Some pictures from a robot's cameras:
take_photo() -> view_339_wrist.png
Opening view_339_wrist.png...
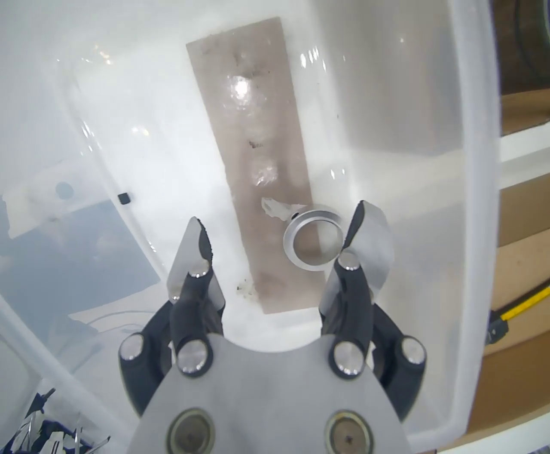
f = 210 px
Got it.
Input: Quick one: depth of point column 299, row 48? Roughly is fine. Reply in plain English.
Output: The depth of point column 299, row 48 is 12 cm.
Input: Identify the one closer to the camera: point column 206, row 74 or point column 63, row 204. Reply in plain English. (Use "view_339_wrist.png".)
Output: Of point column 206, row 74 and point column 63, row 204, nearest the camera position is point column 206, row 74.
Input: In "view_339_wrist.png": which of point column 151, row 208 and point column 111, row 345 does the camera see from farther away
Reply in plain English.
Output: In terms of distance to the camera, between point column 151, row 208 and point column 111, row 345 the larger belongs to point column 111, row 345.
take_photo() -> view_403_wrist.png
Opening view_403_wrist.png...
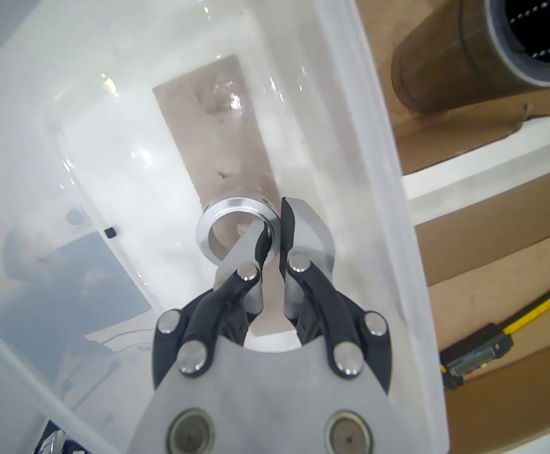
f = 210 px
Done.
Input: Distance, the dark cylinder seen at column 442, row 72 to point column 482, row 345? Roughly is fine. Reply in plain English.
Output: The Euclidean distance from the dark cylinder seen at column 442, row 72 to point column 482, row 345 measures 22 cm.
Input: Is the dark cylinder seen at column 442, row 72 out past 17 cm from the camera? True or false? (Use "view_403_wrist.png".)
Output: false
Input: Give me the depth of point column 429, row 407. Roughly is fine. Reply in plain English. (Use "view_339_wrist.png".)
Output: The scene depth at point column 429, row 407 is 11 cm.
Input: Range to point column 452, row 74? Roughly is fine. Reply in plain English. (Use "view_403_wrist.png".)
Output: The estimated depth of point column 452, row 74 from the camera is 8 cm.
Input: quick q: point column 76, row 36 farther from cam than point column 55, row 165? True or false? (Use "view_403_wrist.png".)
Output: false
